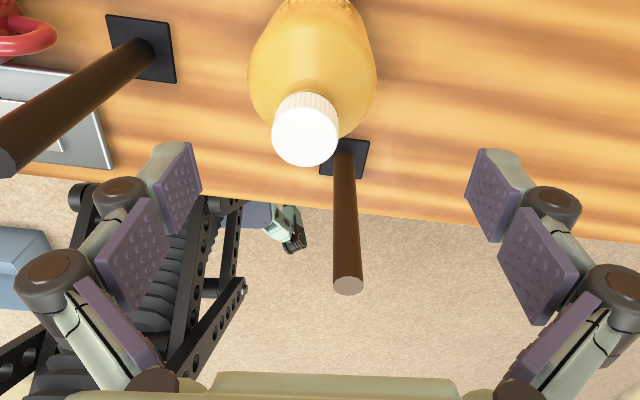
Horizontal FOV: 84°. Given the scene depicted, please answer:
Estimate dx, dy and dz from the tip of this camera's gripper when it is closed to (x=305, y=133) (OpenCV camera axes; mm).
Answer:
(-11, -14, 4)

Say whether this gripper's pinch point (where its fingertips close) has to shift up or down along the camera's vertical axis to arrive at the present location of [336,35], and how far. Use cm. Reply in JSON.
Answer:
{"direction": "up", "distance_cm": 6.5}

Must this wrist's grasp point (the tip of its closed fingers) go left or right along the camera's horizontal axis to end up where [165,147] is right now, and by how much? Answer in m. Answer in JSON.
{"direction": "left", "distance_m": 0.060}

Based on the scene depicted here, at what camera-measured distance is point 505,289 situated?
159.1 cm

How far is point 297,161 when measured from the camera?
0.499ft

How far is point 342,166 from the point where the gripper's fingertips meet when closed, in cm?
14.8

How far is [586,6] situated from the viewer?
235mm

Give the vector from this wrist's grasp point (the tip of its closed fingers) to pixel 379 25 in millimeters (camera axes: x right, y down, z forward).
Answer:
(36, -108, 106)

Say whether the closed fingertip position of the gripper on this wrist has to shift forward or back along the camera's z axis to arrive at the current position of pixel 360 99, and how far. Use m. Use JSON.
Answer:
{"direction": "forward", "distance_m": 0.042}

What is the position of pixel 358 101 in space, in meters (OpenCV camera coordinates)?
(0.020, -0.050, 0.181)

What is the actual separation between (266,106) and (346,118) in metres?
0.041

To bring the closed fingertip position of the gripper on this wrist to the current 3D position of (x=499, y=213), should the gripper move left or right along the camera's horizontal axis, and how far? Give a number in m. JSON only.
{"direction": "right", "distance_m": 0.053}

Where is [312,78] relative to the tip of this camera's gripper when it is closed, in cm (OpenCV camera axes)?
(-0.9, -4.3, 2.3)

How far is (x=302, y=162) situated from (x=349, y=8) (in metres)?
0.118

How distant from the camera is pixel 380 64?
0.861 feet

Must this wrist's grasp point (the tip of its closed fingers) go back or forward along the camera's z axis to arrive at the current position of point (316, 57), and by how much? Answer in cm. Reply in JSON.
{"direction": "forward", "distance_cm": 2.4}

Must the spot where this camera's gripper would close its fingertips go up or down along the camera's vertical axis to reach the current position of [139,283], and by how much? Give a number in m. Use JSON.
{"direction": "down", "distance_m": 0.036}

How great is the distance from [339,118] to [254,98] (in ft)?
0.154

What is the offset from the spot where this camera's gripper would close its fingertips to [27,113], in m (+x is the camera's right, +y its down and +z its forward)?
(-0.135, -0.026, 0.018)

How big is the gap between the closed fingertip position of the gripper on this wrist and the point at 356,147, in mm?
168
